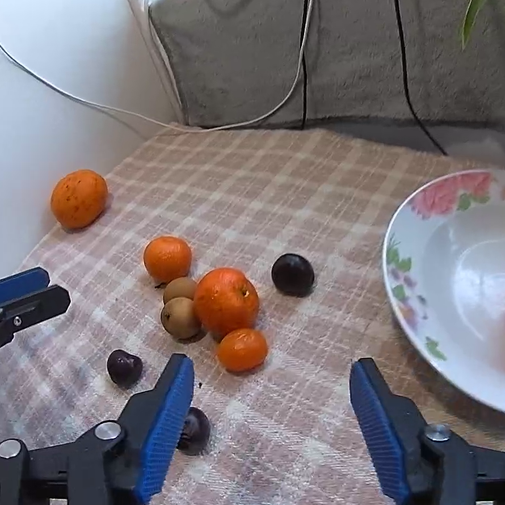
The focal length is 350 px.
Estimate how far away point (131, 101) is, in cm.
41.8
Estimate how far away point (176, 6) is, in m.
0.33
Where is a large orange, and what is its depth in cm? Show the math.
Position in the image: (226, 302)
Edge pixels: (195, 310), (256, 291)
Span in pixels = √((256 - 195)² + (310 - 291)²) = 64 px
True span ≈ 3.8 cm
Distance from the camera = focal length · true span / span in pixels = 350 · 3.8 / 64 = 20.8 cm
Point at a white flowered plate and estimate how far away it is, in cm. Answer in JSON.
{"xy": [453, 248], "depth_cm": 20.5}
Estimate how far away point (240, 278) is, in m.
0.21
